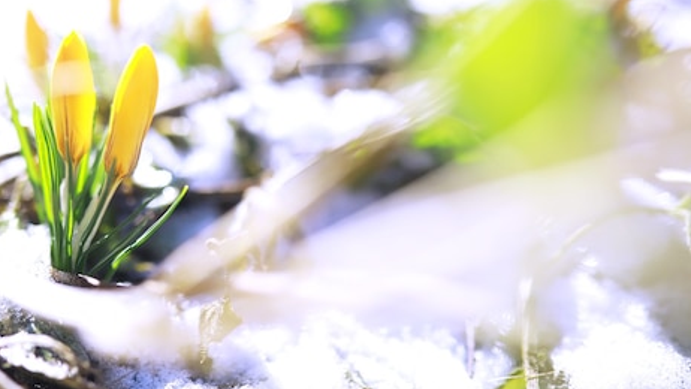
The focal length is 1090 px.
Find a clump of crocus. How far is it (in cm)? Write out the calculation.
Position in the image: (88, 160)
Endpoints: (83, 41), (88, 274)
Span in pixels = √((88 - 83)² + (274 - 41)²) = 233 px
Real span ≈ 6.5 cm
Depth = focal length × real span / span in pixels = 1090 × 6.5 / 233 = 30.4 cm
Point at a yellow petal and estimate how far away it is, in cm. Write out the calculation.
Position in the image: (132, 112)
Endpoints: (117, 177), (147, 47)
Span in pixels = √((147 - 117)² + (177 - 47)²) = 133 px
Real span ≈ 3.6 cm
Depth = focal length × real span / span in pixels = 1090 × 3.6 / 133 = 29.5 cm
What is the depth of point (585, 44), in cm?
38.1
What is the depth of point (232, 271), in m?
0.324
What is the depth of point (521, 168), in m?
0.374
